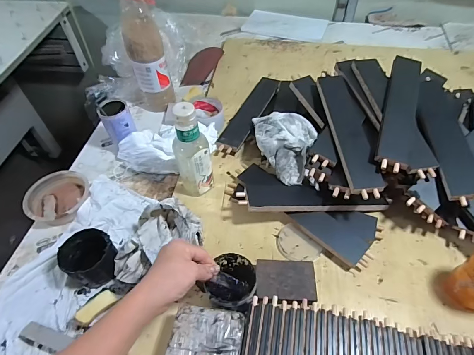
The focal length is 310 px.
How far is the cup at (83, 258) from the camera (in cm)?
54.3
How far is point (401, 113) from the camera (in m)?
0.575
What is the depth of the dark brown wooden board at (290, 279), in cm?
51.4
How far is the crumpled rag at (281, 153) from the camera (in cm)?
64.7
